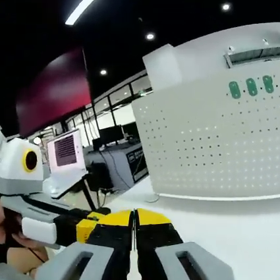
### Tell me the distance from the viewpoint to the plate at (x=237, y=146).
About 30.5cm from the camera.

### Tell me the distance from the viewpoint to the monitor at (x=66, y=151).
About 72.2cm from the camera.

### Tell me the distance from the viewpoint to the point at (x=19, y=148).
About 10.6cm from the camera.

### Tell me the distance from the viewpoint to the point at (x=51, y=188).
About 54.6cm from the camera.

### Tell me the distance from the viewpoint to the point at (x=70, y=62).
About 55.1cm from the camera.

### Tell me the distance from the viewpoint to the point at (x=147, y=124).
About 47.6cm from the camera.

